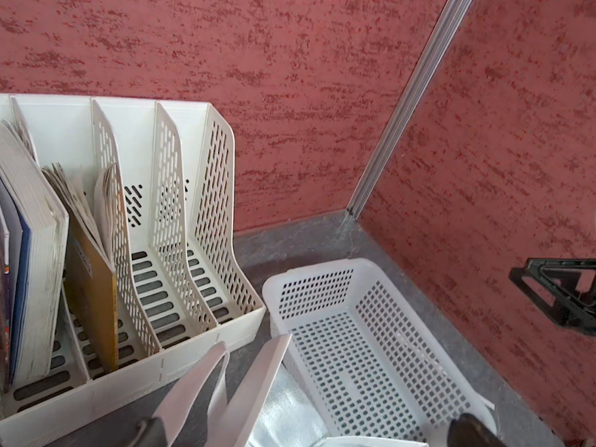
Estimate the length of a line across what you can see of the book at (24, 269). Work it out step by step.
Real size ≈ 27.9 cm
Opposite edges: (15, 132), (32, 381)
Size in the image = sqrt((32 - 15)^2 + (381 - 132)^2) = 250 px
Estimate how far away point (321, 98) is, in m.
0.671
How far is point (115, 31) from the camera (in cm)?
39.9
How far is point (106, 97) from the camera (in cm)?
43.9
